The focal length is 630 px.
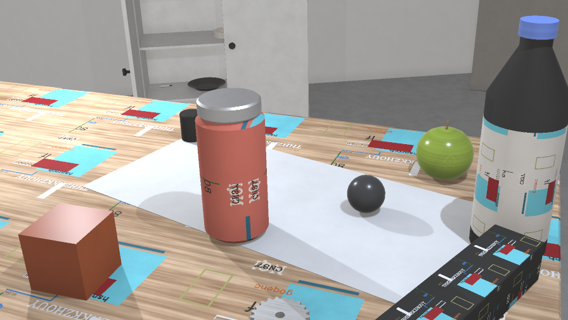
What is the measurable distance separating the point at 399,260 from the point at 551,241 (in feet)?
0.502

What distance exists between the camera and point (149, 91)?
2.729m

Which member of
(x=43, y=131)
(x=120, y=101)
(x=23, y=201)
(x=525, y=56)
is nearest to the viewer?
(x=525, y=56)

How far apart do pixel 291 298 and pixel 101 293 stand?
16.7cm

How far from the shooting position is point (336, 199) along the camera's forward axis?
68.6 cm

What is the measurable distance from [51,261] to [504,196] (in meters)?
0.393

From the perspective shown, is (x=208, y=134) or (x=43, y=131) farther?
(x=43, y=131)

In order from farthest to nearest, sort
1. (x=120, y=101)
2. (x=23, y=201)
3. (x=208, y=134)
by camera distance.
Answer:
(x=120, y=101) > (x=23, y=201) > (x=208, y=134)

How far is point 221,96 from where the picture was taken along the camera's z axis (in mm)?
578

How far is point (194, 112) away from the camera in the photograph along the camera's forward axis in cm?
83.8

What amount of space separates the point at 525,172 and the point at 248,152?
0.241 m

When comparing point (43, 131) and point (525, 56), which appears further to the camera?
point (43, 131)

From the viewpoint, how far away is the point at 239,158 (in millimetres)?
566

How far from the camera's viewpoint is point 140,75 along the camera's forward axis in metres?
2.479

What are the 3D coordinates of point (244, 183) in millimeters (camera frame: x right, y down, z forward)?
(-37, 22, 578)

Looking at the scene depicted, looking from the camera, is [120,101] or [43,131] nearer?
[43,131]

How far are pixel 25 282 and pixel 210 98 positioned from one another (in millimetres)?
234

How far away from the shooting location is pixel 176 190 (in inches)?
28.14

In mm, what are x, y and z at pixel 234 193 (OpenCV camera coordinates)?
(-46, 31, 580)

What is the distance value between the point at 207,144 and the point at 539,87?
0.938 feet

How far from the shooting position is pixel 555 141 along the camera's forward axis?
522 mm

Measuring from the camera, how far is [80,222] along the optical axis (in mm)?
542

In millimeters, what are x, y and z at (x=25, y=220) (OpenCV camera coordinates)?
(-273, 64, 661)
